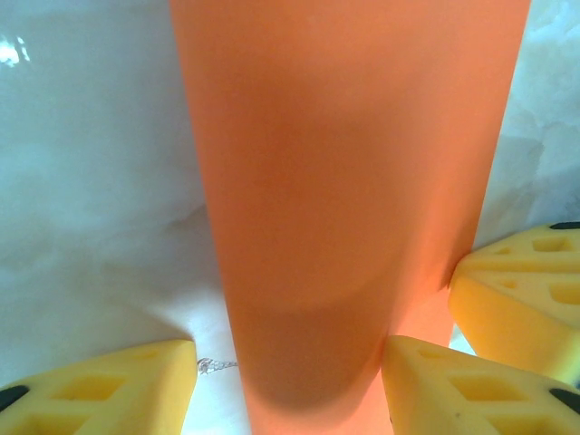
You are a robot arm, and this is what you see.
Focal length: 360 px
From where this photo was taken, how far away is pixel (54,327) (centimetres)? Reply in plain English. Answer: Estimated at 7.4cm.
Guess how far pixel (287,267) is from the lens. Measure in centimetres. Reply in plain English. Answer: That's 8.5cm.
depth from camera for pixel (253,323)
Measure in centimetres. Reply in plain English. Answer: It's roughly 9.1cm from the lens.
